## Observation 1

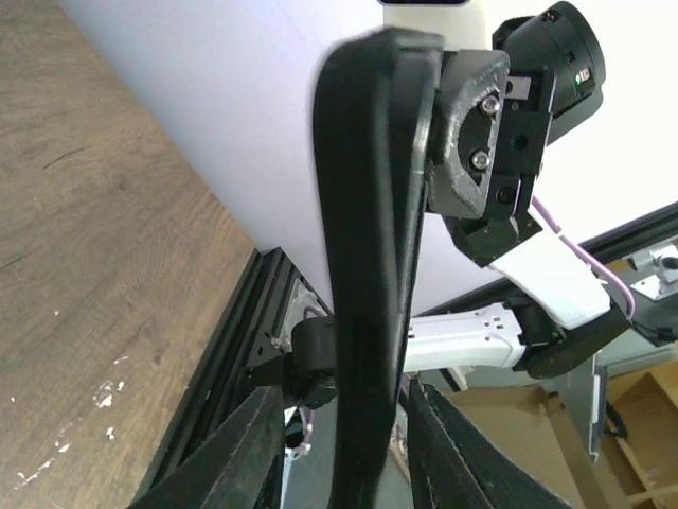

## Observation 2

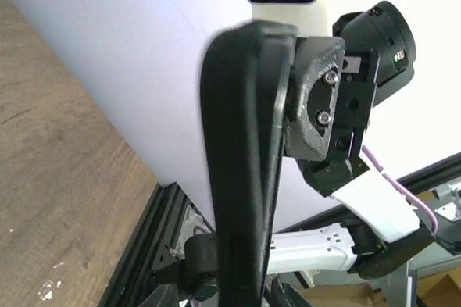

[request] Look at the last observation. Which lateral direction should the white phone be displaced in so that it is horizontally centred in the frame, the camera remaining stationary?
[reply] Left.
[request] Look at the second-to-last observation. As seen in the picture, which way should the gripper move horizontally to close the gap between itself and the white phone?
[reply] Right.
